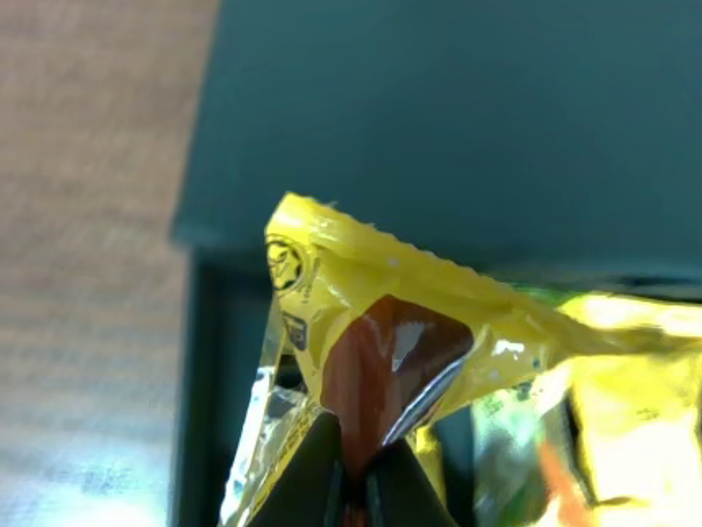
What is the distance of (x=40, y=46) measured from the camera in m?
0.206

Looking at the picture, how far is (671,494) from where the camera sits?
7.11 inches

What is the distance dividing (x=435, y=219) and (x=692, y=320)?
4.98 inches

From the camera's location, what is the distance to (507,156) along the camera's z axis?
0.154 meters

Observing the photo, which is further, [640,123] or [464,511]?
[464,511]

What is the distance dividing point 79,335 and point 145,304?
1.04 inches

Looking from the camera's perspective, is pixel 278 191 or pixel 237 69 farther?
pixel 237 69

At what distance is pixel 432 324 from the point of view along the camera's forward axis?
8.5 centimetres

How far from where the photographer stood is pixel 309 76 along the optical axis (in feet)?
0.523

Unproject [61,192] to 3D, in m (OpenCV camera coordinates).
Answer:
(-0.111, -0.027, 0.203)

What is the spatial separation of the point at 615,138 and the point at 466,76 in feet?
0.165

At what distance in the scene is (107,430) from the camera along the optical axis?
0.656 feet

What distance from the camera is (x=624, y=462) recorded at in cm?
18.5

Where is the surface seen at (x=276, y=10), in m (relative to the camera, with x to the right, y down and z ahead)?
(-0.025, -0.083, 0.174)

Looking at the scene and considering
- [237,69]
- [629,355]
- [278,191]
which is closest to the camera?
[278,191]

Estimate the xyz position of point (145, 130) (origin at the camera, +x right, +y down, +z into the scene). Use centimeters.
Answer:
(-8.1, -5.3, 20.9)

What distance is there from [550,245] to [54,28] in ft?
0.665

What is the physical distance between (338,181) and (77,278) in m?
0.122

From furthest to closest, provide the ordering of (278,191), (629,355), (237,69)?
(629,355) → (237,69) → (278,191)

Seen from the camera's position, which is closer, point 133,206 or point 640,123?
point 640,123

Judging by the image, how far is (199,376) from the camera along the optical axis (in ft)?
0.658

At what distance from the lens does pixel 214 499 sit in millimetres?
199

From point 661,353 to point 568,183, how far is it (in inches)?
3.35
